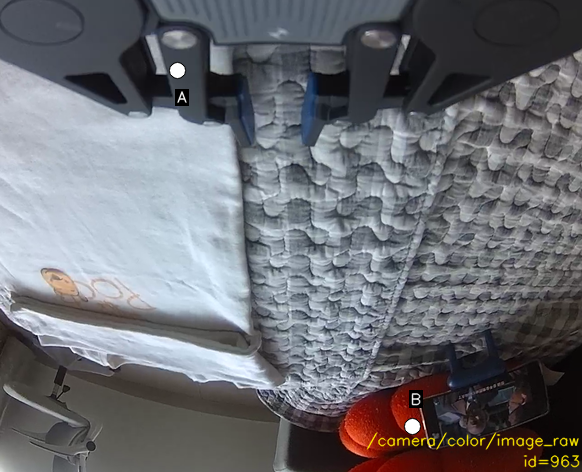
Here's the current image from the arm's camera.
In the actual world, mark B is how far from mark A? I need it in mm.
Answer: 519
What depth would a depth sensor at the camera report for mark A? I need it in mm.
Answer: 69
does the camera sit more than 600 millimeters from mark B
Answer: no
